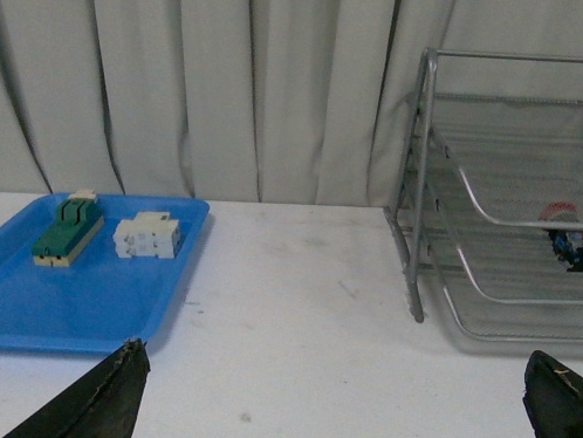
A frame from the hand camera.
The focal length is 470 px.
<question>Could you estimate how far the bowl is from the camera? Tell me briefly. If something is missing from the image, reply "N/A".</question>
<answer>N/A</answer>
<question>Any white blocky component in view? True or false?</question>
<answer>true</answer>
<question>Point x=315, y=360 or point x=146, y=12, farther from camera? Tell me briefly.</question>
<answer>From the camera's viewpoint, the farther of point x=315, y=360 and point x=146, y=12 is point x=146, y=12.</answer>
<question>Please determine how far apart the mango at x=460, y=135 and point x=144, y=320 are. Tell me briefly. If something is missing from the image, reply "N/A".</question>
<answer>N/A</answer>
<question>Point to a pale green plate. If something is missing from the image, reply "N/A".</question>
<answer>N/A</answer>
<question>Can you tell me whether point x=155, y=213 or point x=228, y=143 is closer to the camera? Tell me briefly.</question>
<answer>Between point x=155, y=213 and point x=228, y=143, the one more in the foreground is point x=155, y=213.</answer>
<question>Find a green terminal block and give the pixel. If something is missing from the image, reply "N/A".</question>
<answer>x=68, y=232</answer>
